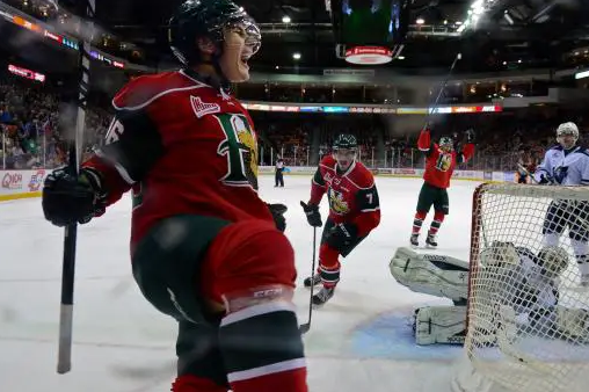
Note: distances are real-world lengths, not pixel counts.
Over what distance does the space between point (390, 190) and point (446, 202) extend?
7.49m

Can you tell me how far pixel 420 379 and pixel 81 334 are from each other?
5.76 ft

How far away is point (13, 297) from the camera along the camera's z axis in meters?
3.34

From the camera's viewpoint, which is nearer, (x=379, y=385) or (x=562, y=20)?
(x=379, y=385)

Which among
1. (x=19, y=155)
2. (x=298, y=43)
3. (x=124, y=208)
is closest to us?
(x=124, y=208)

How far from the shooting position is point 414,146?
86.0 feet

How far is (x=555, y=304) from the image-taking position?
2248mm

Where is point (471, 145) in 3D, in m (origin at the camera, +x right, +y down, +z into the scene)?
(2.55, -0.73, 7.13)

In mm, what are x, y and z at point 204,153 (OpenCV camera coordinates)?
(-185, -87, 1032)

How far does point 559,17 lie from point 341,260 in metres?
20.4

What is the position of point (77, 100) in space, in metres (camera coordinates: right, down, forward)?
(-0.54, -0.24, 1.26)

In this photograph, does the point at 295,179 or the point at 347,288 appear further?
the point at 295,179

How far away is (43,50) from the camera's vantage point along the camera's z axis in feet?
61.6

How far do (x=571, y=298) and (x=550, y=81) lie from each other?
87.6 ft

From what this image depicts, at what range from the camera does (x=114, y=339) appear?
2.60 m

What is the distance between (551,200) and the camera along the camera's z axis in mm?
2100

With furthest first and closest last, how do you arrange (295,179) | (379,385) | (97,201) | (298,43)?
(298,43)
(295,179)
(379,385)
(97,201)

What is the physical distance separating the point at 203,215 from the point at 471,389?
1.54m

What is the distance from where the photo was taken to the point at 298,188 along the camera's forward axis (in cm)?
1436

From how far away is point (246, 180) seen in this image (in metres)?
1.07

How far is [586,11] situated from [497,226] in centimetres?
2129

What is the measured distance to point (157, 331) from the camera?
8.99 feet
